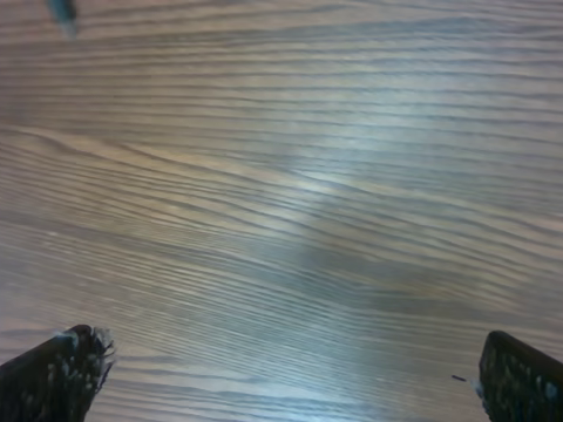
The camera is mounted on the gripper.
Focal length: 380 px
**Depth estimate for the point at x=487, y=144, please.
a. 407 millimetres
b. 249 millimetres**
b

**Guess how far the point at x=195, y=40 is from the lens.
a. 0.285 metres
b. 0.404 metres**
a

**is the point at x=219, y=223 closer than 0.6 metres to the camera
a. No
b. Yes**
b

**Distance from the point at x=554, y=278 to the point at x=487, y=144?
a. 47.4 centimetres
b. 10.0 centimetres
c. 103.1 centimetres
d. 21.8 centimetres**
b

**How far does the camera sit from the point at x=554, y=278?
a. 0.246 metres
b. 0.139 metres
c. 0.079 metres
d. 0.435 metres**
a

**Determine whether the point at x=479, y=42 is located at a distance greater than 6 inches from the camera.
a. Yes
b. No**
a

